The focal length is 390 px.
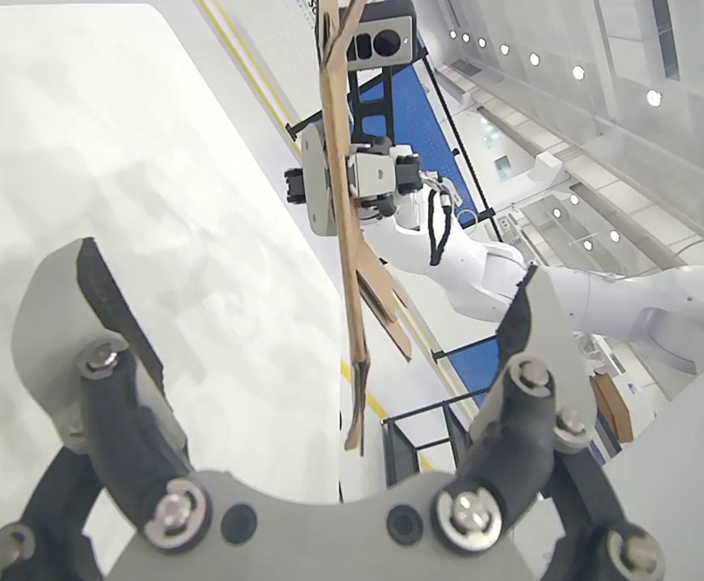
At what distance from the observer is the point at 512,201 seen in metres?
6.120

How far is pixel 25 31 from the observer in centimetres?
27.2

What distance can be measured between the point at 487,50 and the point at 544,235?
3.329 m

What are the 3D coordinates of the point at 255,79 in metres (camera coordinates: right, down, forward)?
(-0.725, -1.577, 2.724)

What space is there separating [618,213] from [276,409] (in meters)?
5.968

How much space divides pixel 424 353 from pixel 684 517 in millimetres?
3583

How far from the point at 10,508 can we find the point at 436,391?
383.1cm

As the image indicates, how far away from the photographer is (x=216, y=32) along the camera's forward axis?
243.6 centimetres

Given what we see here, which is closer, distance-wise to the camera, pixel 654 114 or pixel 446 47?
pixel 654 114

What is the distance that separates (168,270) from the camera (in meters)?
0.352

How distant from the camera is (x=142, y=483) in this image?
0.203 feet

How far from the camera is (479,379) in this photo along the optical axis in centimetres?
400.6

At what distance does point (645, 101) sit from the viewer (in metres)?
4.350

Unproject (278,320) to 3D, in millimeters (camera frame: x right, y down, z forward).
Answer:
(-99, 41, 524)

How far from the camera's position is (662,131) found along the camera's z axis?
4.380 metres

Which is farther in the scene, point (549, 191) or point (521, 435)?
point (549, 191)

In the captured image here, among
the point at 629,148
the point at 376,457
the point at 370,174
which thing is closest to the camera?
the point at 370,174

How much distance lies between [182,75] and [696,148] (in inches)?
215.82

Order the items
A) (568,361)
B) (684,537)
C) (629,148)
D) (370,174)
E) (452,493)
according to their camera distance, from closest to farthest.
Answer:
(452,493)
(568,361)
(370,174)
(684,537)
(629,148)

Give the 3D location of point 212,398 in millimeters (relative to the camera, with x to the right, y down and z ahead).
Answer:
(-126, 97, 354)

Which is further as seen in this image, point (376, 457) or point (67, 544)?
point (376, 457)

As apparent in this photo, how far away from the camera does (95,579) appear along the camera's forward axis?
0.067m

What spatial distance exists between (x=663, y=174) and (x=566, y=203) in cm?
143.6
